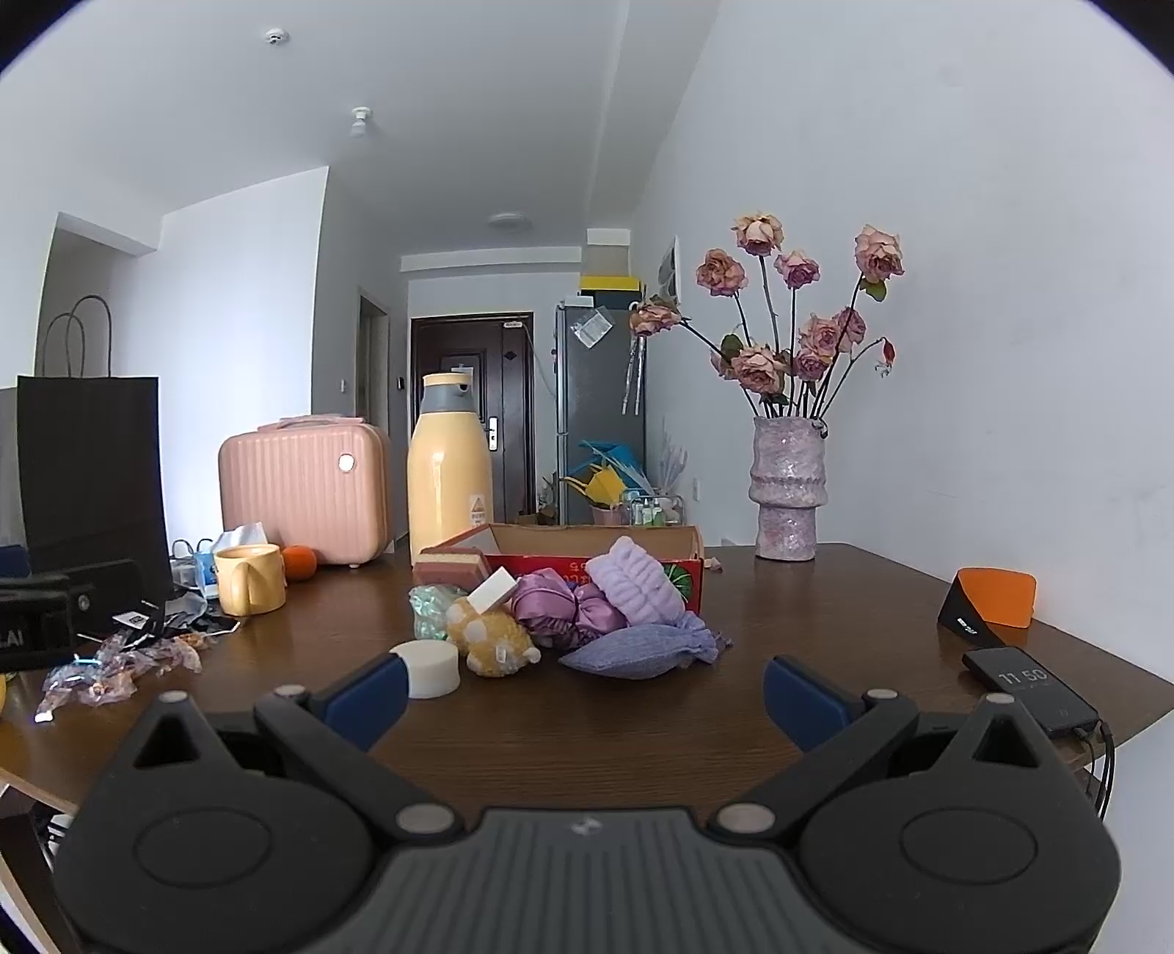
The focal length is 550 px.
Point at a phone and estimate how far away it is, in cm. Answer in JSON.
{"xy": [1032, 689], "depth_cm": 33.0}
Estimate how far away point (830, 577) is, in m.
0.765
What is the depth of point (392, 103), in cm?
201.2
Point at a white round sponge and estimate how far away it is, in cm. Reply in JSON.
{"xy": [433, 668], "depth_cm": 41.7}
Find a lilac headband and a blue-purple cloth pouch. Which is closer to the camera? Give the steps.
Lilac headband: pixel (634, 591), depth: about 48.7 cm
Blue-purple cloth pouch: pixel (634, 654), depth: about 42.7 cm
Compare the depths: 42.7 < 48.7
Answer: blue-purple cloth pouch
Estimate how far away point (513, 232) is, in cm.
410.4
